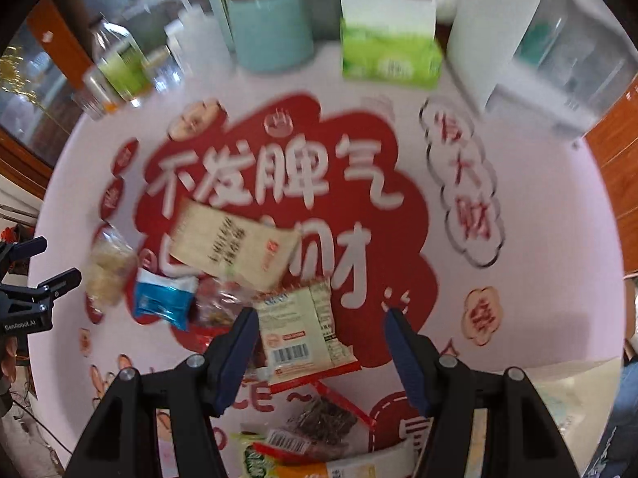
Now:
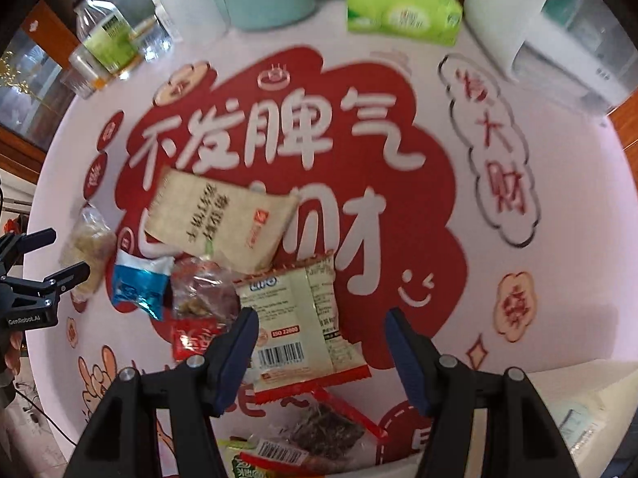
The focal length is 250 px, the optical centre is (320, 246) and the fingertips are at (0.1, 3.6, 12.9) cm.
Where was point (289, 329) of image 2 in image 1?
[297, 334]
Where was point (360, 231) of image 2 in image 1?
[351, 258]
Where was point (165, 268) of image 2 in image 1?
[189, 286]
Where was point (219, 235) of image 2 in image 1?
[238, 260]
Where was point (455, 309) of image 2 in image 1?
[428, 318]
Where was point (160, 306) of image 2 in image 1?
[184, 318]
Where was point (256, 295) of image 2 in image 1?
[270, 308]
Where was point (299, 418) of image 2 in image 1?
[302, 410]
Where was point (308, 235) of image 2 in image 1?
[309, 262]
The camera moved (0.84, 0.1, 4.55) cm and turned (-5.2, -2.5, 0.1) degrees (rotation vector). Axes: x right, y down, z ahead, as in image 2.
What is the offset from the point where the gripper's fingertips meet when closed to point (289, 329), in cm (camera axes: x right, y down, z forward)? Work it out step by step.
In image 1: (297, 334)
Lens distortion: too large to triangulate
Depth by eye ≈ 13.3 cm
Right of the camera ≈ -1.8 cm
Down from the camera ≈ 4.6 cm
Offset = (right, down, depth) − fingertips = (-1.8, 4.6, 13.3) − (0.1, 3.6, 12.9) = (-1.9, 1.0, 0.4) cm
Would closing now pinch that exact spot? maybe
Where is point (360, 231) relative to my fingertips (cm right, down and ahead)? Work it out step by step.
In image 1: (351, 258)
Lens distortion: small
With the camera's turn undone = (351, 258) rotated by (5.2, 2.5, -0.1) degrees = (362, 235)
Shift in y = 235 − 231 = 4 px, too small to triangulate
Depth by eye ≈ 16.7 cm
Right of the camera = (x − centre x) × depth / focal length = (360 − 320) × 16.7 / 250 = 2.7 cm
Down from the camera = (y − centre y) × depth / focal length = (231 − 246) × 16.7 / 250 = -1.0 cm
Offset = (right, down, depth) − fingertips = (2.7, -1.0, 16.7) − (0.1, 3.6, 12.9) = (2.6, -4.6, 3.8) cm
Would closing now pinch that exact spot? no
